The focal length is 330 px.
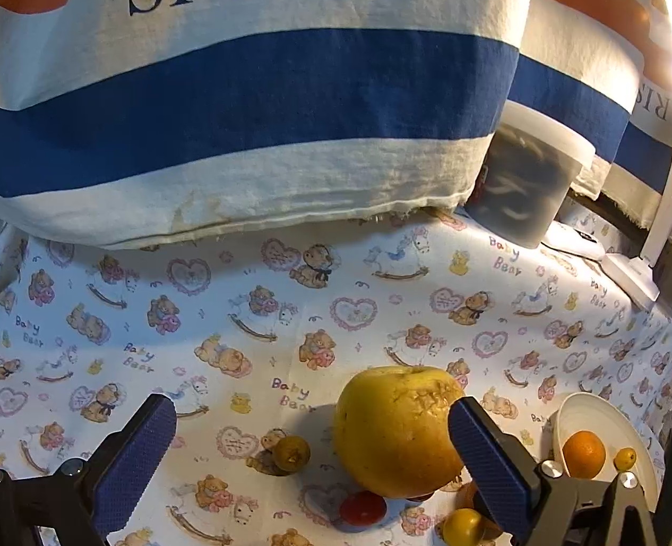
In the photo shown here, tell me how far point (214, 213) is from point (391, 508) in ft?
0.692

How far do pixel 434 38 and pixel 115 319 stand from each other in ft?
1.001

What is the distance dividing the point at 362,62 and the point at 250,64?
0.056m

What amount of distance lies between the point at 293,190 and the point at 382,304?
12.2 centimetres

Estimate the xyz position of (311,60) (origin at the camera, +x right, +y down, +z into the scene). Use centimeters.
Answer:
(-1.0, -10.8, 14.0)

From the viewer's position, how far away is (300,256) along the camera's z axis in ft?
0.751

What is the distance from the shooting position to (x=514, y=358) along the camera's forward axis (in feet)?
0.905

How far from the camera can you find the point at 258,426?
0.204 metres

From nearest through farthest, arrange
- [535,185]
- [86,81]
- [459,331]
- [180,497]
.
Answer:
[86,81] < [180,497] < [535,185] < [459,331]

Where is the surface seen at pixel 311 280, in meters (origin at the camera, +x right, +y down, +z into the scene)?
(-0.018, 0.005, 0.239)

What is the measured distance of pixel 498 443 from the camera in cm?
7.5

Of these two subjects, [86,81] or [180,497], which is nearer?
[86,81]

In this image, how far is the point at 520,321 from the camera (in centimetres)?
25.6

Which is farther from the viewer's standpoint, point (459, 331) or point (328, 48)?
point (459, 331)

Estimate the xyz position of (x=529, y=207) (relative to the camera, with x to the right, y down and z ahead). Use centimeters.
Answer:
(15.4, -5.5, 22.4)

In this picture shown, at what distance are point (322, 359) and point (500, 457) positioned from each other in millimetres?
201

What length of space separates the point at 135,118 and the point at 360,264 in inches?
6.80

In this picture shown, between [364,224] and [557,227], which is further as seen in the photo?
[557,227]

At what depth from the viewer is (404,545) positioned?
147 millimetres

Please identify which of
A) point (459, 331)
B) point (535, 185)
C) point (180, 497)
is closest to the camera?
point (180, 497)

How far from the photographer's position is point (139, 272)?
0.224m

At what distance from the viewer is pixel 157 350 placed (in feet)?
0.770

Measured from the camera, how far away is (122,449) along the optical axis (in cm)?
6.3
